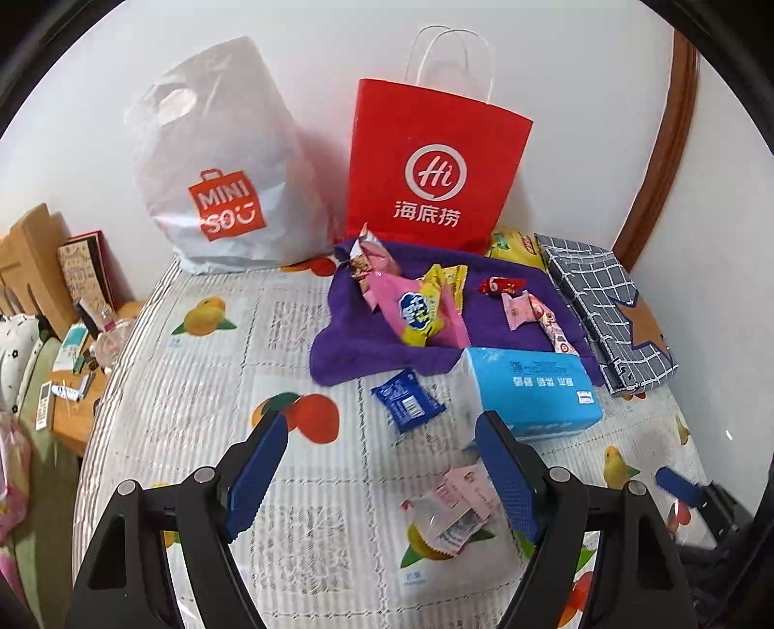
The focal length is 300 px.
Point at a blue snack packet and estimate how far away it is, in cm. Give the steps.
Pixel: (412, 407)
Edges: (392, 377), (424, 422)
Span in the image = √((424 − 392)² + (422 − 377)²) = 55 px
Physical span ≈ 5.4 cm
Distance = focal length × physical span ÷ span in the image = 300 × 5.4 ÷ 55 = 29.5 cm
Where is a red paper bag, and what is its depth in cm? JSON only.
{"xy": [434, 162], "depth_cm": 34.1}
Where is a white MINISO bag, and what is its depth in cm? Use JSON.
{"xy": [224, 173], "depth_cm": 26.9}
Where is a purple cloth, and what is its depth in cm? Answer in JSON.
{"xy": [358, 343], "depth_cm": 28.6}
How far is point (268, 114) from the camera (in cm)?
23.4
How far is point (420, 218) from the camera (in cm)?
40.5
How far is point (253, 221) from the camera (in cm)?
32.7
